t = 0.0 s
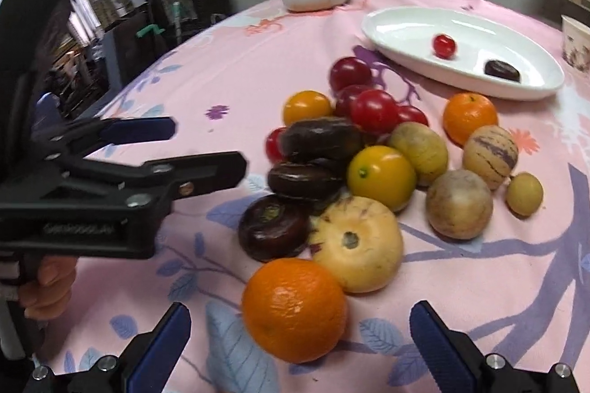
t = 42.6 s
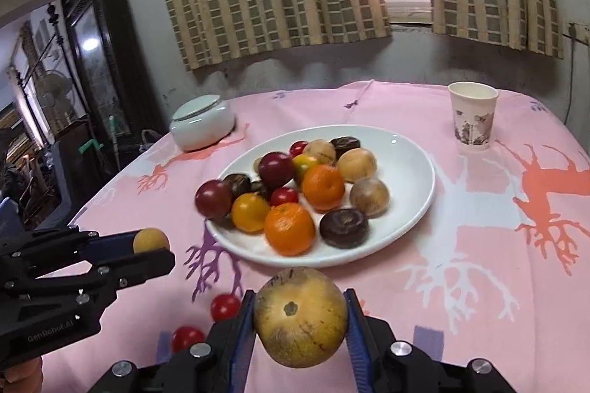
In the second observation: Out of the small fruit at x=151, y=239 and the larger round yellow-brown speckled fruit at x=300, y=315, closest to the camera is the larger round yellow-brown speckled fruit.
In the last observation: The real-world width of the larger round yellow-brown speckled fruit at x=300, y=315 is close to 1.4 in.
